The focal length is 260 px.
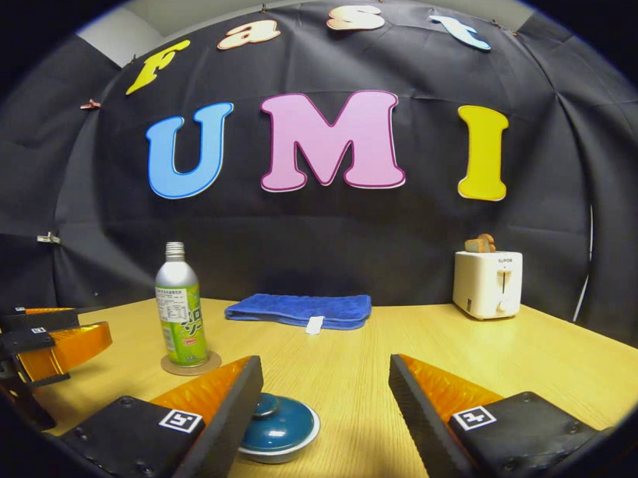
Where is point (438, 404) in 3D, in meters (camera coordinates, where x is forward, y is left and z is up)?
(0.073, -0.050, -0.077)

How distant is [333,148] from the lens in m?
0.60

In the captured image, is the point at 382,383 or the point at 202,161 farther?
the point at 202,161

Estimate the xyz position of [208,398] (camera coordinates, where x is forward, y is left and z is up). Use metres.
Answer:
(0.082, 0.051, -0.080)

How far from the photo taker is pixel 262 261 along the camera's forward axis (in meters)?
0.69

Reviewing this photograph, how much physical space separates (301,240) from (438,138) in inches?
19.34

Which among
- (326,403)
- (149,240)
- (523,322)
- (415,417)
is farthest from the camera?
(149,240)

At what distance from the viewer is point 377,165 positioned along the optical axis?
602 mm

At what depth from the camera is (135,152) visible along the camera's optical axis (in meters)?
0.65

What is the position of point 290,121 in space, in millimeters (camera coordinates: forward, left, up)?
(599, 76, 358)

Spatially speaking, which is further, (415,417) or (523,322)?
(523,322)

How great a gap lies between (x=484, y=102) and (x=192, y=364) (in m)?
0.96

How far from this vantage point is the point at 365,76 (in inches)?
22.07

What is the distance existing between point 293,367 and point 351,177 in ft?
1.66

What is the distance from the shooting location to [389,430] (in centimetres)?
15.9

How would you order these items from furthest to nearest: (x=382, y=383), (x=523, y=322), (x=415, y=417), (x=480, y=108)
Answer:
(x=480, y=108) → (x=523, y=322) → (x=382, y=383) → (x=415, y=417)

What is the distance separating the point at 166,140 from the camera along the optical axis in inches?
24.81

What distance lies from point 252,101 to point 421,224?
62.0 centimetres

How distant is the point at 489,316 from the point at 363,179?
48.2 cm

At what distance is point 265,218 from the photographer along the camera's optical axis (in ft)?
2.18

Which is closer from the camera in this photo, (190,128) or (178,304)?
(178,304)

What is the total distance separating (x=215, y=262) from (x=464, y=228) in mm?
736

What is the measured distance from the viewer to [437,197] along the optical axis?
1.971ft
